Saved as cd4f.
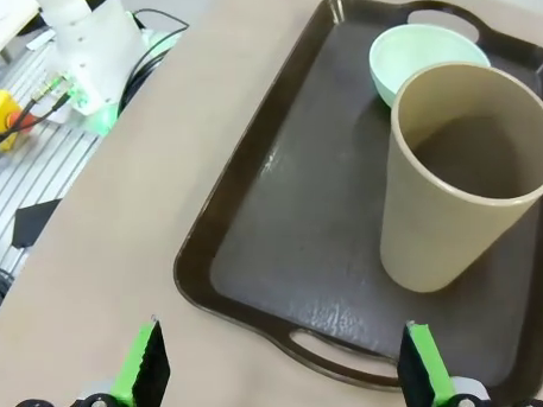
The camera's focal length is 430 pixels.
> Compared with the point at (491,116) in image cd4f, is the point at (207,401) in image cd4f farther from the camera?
Yes
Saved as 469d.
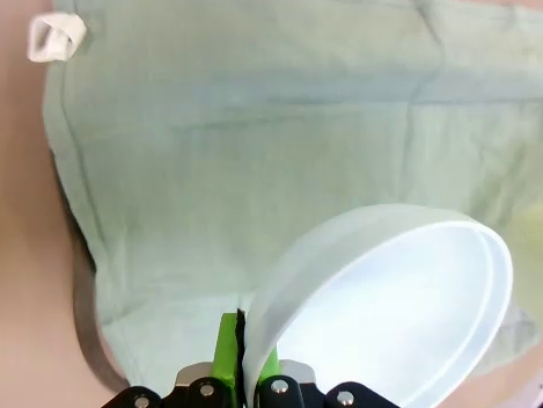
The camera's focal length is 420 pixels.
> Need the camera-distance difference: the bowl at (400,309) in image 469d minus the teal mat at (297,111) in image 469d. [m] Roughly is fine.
-0.04
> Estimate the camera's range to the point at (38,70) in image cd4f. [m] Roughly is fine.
0.74
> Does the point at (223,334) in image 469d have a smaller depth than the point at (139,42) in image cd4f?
Yes
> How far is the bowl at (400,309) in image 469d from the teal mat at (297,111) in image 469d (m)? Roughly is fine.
0.11
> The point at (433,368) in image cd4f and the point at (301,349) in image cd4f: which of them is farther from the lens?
point at (301,349) in image cd4f
